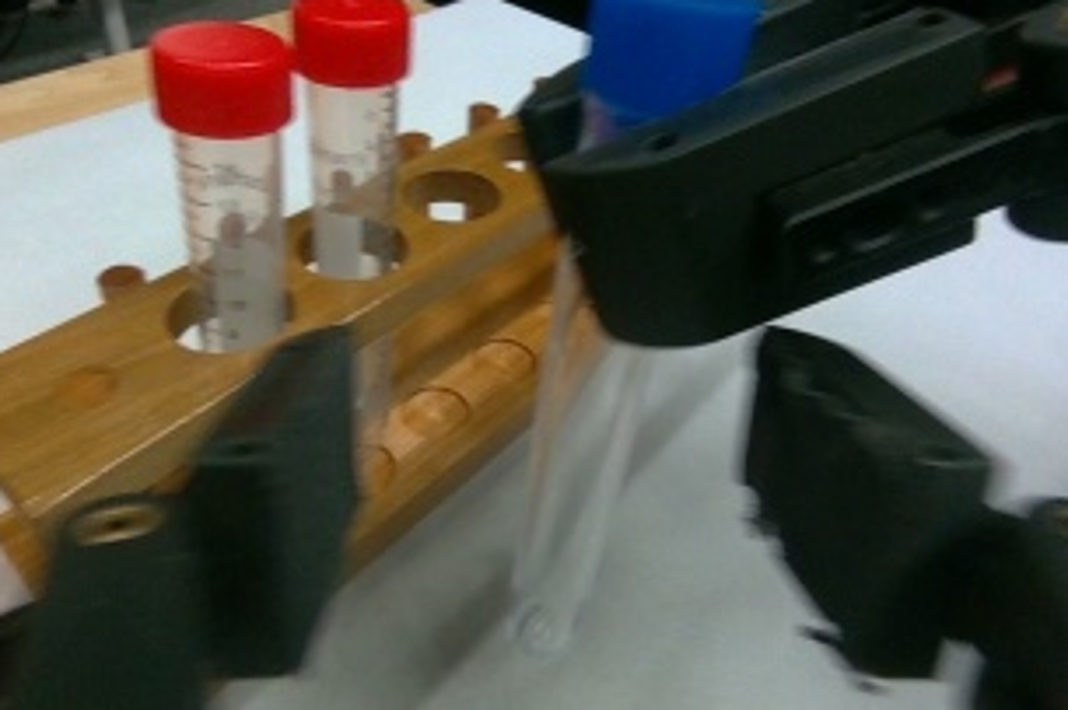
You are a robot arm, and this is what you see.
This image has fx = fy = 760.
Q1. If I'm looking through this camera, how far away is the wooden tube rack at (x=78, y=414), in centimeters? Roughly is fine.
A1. About 12 centimeters.

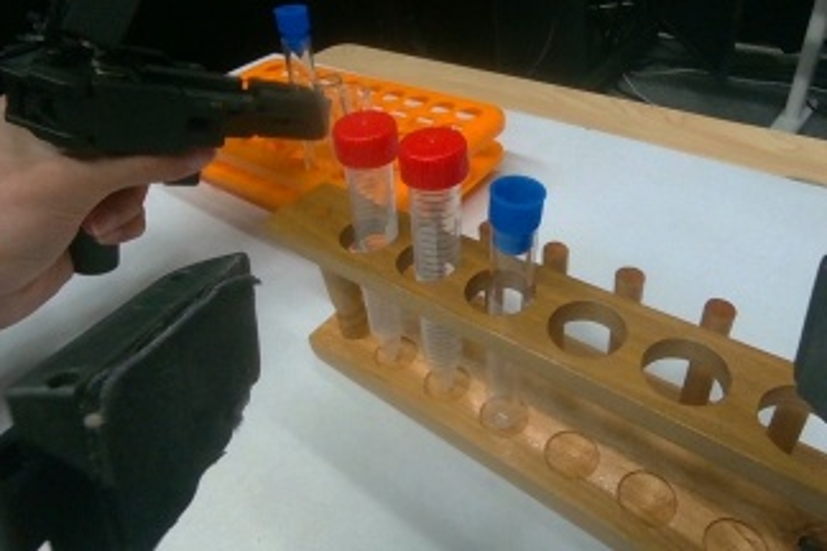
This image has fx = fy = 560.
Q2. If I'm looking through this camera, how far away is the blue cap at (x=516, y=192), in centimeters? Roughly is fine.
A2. About 16 centimeters.

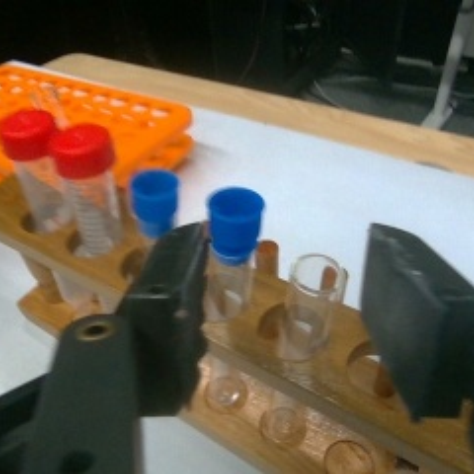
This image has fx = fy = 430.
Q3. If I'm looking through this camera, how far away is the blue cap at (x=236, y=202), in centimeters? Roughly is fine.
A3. About 13 centimeters.

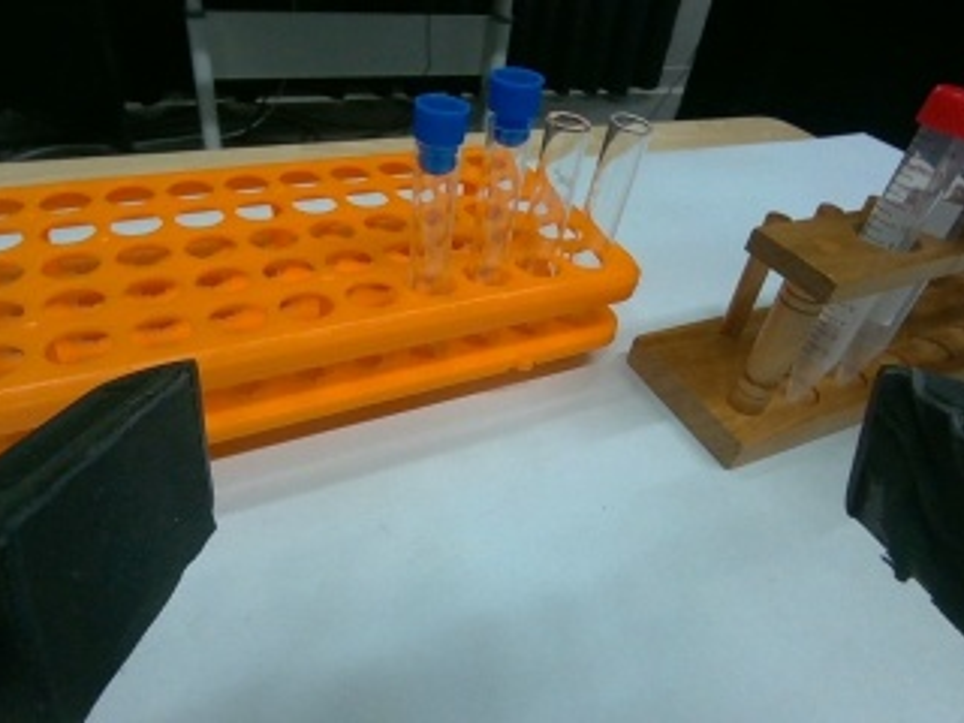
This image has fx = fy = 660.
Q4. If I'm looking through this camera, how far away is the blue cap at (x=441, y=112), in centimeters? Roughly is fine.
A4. About 19 centimeters.

